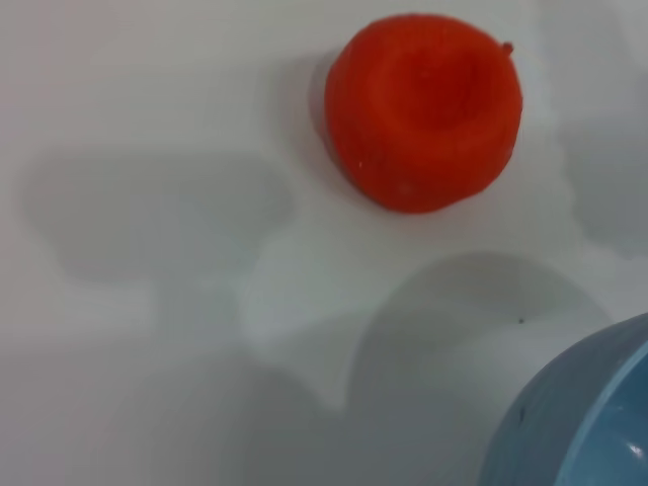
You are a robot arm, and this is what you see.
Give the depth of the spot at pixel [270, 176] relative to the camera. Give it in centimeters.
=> Maybe 26.6 centimeters.
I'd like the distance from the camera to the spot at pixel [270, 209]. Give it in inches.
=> 10.3 inches.
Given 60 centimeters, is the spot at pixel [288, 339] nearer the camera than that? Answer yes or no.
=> yes
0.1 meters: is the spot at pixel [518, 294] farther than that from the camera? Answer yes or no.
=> yes
